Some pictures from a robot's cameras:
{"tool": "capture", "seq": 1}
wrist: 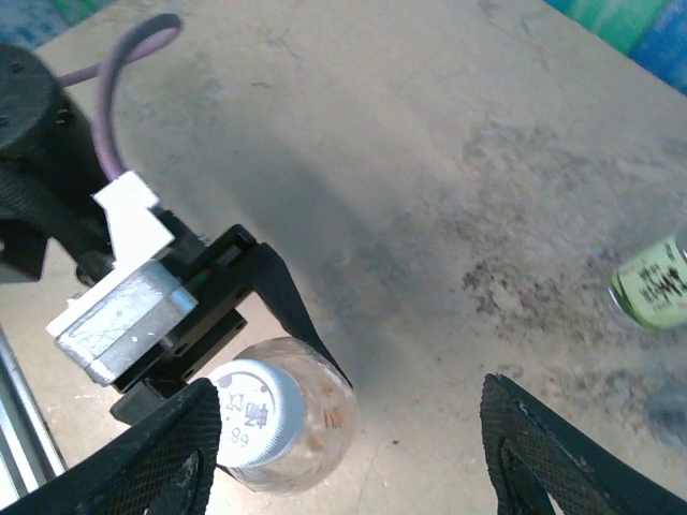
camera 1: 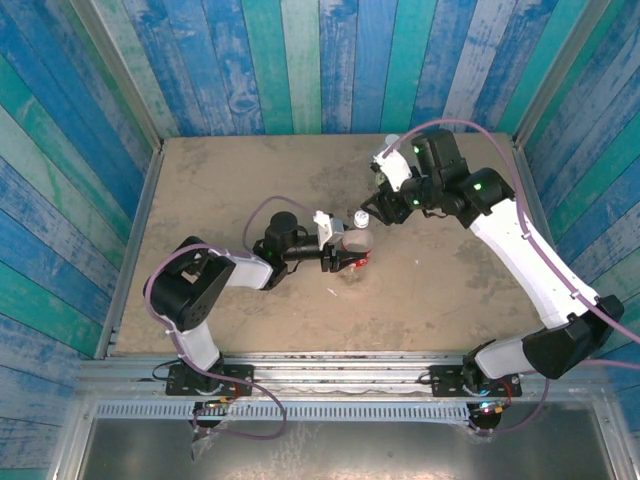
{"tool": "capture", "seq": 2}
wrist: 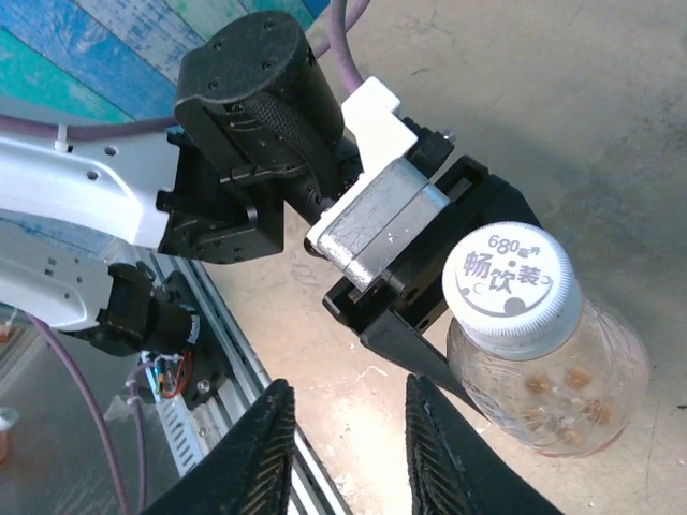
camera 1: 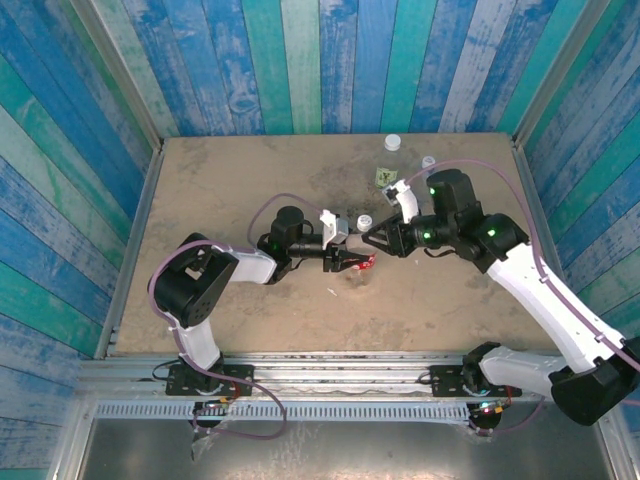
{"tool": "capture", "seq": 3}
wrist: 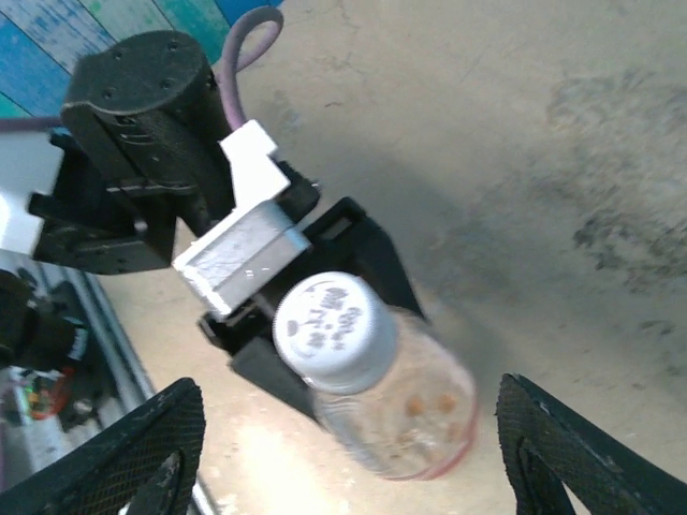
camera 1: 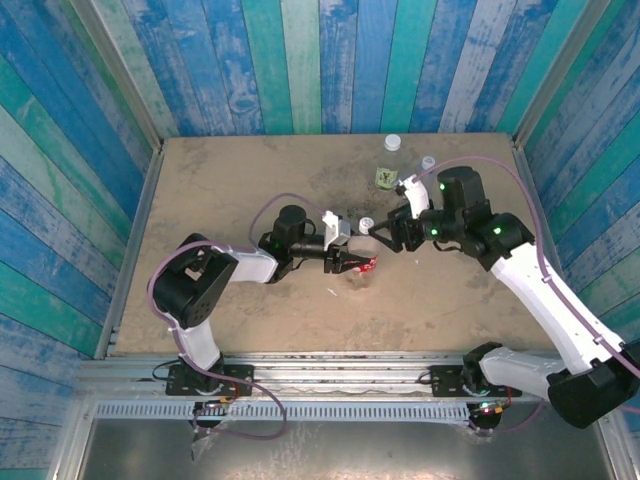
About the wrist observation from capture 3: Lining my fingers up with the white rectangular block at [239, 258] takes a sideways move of 3.7 cm to the left.
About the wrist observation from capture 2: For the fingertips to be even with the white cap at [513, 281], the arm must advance 1.1 cm.
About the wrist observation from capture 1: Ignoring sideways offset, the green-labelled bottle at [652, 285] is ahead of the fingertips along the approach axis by 19.1 cm.
